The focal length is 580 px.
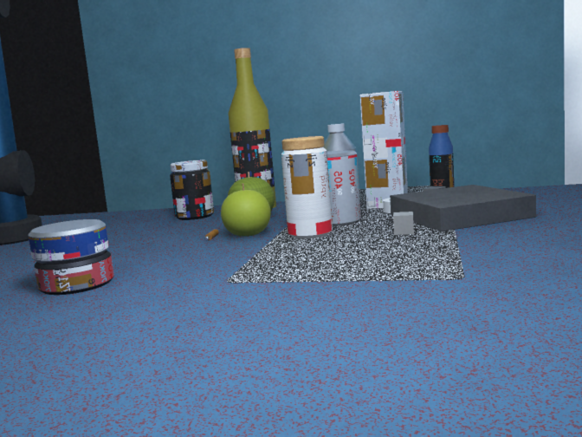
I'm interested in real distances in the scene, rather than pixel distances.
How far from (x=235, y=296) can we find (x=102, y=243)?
0.610 feet

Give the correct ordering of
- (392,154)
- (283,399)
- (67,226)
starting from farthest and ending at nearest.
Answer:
1. (392,154)
2. (67,226)
3. (283,399)

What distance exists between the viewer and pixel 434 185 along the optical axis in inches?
42.77

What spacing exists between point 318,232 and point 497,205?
25.2 cm

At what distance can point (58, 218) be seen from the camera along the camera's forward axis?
1234 millimetres

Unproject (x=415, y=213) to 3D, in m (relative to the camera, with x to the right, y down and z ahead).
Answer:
(0.183, -0.007, 0.860)

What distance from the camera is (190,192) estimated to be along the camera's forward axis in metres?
1.052

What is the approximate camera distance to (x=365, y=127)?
99.5 centimetres

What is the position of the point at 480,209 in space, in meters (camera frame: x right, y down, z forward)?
(0.261, -0.013, 0.807)

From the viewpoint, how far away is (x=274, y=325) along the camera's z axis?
1.629 feet

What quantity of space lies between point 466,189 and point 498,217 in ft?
0.396

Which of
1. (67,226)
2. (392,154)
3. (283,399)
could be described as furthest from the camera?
(392,154)

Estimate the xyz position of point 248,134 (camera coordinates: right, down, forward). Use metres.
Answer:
(-0.078, -0.155, 1.081)

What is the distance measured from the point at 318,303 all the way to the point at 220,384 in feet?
0.553

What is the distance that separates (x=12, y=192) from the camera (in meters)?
0.985

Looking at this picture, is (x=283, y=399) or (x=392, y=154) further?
(x=392, y=154)

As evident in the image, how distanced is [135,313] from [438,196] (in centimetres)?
51.0

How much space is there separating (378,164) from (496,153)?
0.575m

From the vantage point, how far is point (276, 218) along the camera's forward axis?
1.003 m

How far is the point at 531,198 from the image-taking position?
82.7 cm

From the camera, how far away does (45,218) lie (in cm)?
123.8

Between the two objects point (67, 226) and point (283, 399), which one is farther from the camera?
point (67, 226)
